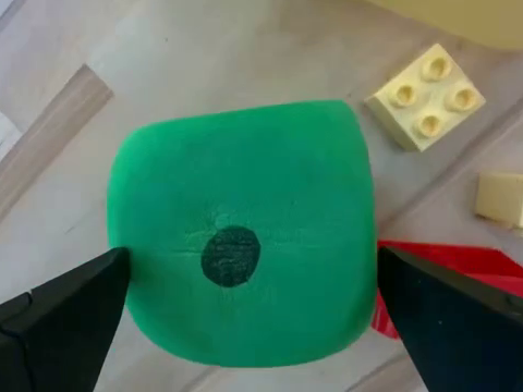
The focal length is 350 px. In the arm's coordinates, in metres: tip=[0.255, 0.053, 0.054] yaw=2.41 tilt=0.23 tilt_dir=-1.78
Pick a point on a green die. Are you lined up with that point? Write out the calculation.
Green die: at (242, 235)
Going straight down, the gripper lands at: (255, 260)
Offset right in the picture ~ -0.004 m
Offset up in the picture ~ 0.010 m
Picture right, in the arm's axes = (cos(yaw), sin(yaw)) = (cos(2.41), sin(2.41)) = (-0.744, 0.668)
Picture up, in the arm's axes = (-sin(yaw), cos(yaw)) = (-0.668, -0.744)
Move = offset right * picture right + offset up * picture up = -0.004 * (-0.744, 0.668) + 0.010 * (-0.668, -0.744) = (-0.004, -0.010) m
Target = tip + move = (0.255, 0.053) + (-0.004, -0.010) = (0.251, 0.043) m
Length of the move = sqrt((-0.004)**2 + (-0.010)**2) = 0.011 m
Lined up (within 0.02 m)? 0.011 < 0.02, so yes
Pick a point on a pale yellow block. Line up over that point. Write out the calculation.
Pale yellow block: at (425, 97)
Going straight down, the gripper lands at: (255, 260)
Offset right in the picture ~ 0.069 m
Offset up in the picture ~ 0.055 m
Picture right, in the arm's axes = (cos(yaw), sin(yaw)) = (cos(2.41), sin(2.41)) = (-0.744, 0.668)
Picture up, in the arm's axes = (-sin(yaw), cos(yaw)) = (-0.668, -0.744)
Move = offset right * picture right + offset up * picture up = 0.069 * (-0.744, 0.668) + 0.055 * (-0.668, -0.744) = (-0.088, 0.005) m
Target = tip + move = (0.255, 0.053) + (-0.088, 0.005) = (0.167, 0.058) m
Length of the move = sqrt((-0.088)**2 + 0.005**2) = 0.088 m
Lined up already (within 0.02 m)? 0.088 >= 0.02, so no
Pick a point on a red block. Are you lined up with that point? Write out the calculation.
Red block: at (465, 260)
Going straight down, the gripper lands at: (255, 260)
Offset right in the picture ~ 0.091 m
Offset up in the picture ~ -0.015 m
Picture right, in the arm's axes = (cos(yaw), sin(yaw)) = (cos(2.41), sin(2.41)) = (-0.744, 0.668)
Picture up, in the arm's axes = (-sin(yaw), cos(yaw)) = (-0.668, -0.744)
Move = offset right * picture right + offset up * picture up = 0.091 * (-0.744, 0.668) + (-0.015) * (-0.668, -0.744) = (-0.058, 0.072) m
Target = tip + move = (0.255, 0.053) + (-0.058, 0.072) = (0.197, 0.125) m
Length of the move = sqrt((-0.058)**2 + 0.072**2) = 0.092 m
Lined up (within 0.02 m)? 0.092 >= 0.02, so no
